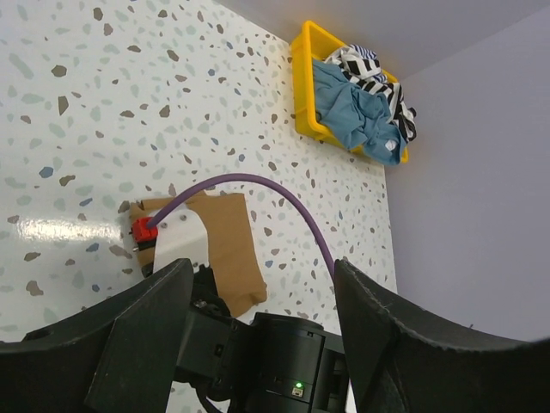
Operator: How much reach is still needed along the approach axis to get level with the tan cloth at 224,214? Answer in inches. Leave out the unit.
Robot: 10.8
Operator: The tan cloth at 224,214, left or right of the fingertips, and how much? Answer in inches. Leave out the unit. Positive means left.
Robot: 3.1
